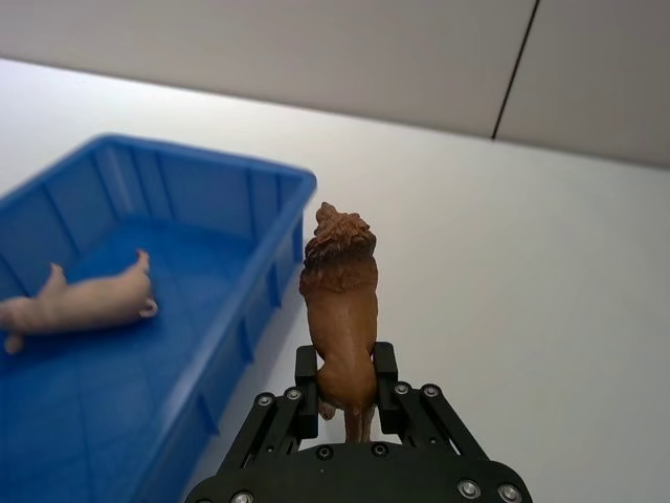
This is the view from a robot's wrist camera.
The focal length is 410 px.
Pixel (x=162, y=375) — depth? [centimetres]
24.9 cm
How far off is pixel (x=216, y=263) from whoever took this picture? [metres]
0.318 m
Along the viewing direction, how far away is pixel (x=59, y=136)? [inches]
17.6 in
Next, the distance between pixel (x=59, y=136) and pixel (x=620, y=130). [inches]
24.3 in
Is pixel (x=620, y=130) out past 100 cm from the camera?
no
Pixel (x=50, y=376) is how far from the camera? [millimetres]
242 mm
